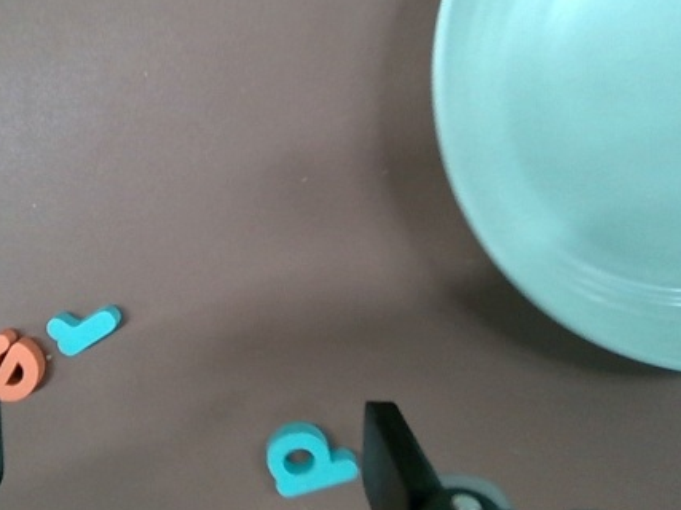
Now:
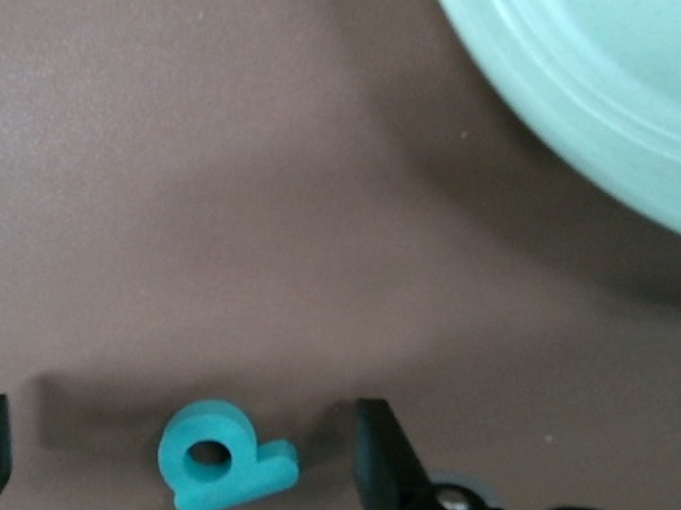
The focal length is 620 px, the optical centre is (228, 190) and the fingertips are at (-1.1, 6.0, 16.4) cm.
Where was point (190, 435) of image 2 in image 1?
[287, 446]
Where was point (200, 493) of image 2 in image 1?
[293, 481]
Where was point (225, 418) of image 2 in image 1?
[310, 435]
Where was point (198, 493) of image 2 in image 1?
[292, 481]
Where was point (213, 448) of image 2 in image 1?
[303, 454]
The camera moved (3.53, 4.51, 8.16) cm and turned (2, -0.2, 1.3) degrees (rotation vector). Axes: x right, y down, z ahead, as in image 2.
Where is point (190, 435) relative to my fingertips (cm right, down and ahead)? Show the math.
Match in image 1: (287, 446)
Lens distortion: small
With the camera's turn undone = (287, 446) rotated by (-2, 0.2, -1.3) degrees = (296, 470)
Disparity in x = 296 - 190 = 106 px
Pixels from centre = 296 - 228 = 68 px
Depth = (focal length * move right - pixels from centre * move ahead) / disparity = (620 * 3.53 - 68 * 8.16) / 106 = (2188.6 - 554.88) / 106 = 1633.72 / 106 = 15.4 cm
Right of the camera = (x - centre x) * depth / focal length = (190 - 228) * 15.4 / 620 = -0.9 cm
Down from the camera = (y - centre y) * depth / focal length = (435 - 190) * 15.4 / 620 = 6.1 cm
Offset = (right, down, depth) - fingertips = (-0.9, 6.1, 15.4) - (-1.1, 6.0, 16.4) = (0.2, 0.1, -1.0) cm
Is that point where the fingertips would close? yes
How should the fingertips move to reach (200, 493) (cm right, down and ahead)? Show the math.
Match in image 1: (293, 481)
Lens distortion: small
With the camera's turn undone = (293, 481) rotated by (-2, 0.2, -1.3) degrees = (303, 506)
Disparity in x = 303 - 200 = 103 px
Pixels from centre = 303 - 228 = 75 px
Depth = (focal length * move right - pixels from centre * move ahead) / disparity = (620 * 3.53 - 75 * 8.16) / 103 = (2188.6 - 612) / 103 = 1576.6 / 103 = 15.3 cm
Right of the camera = (x - centre x) * depth / focal length = (200 - 228) * 15.3 / 620 = -0.7 cm
Down from the camera = (y - centre y) * depth / focal length = (493 - 190) * 15.3 / 620 = 7.5 cm
Offset = (right, down, depth) - fingertips = (-0.7, 7.5, 15.3) - (-1.1, 6.0, 16.4) = (0.4, 1.5, -1.1) cm
Is that point where the fingertips would close? maybe
